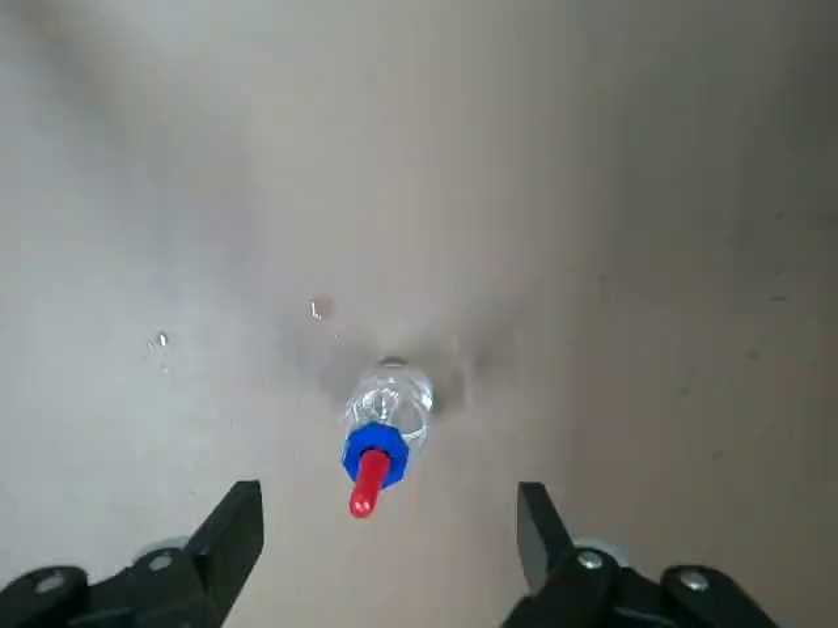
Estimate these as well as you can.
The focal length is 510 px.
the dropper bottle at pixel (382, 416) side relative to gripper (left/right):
left
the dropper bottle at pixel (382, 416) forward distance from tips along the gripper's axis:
5.2 inches
